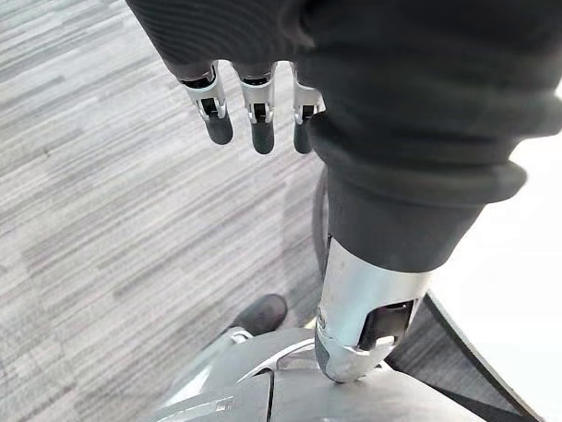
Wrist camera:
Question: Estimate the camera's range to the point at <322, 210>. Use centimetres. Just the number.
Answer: 62.3

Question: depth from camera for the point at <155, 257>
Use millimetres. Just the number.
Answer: 573

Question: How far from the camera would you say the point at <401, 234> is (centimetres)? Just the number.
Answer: 6.9

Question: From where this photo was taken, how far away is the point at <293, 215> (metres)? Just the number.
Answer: 0.615

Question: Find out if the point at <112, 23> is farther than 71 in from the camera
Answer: No

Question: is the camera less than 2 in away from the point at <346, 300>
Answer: No

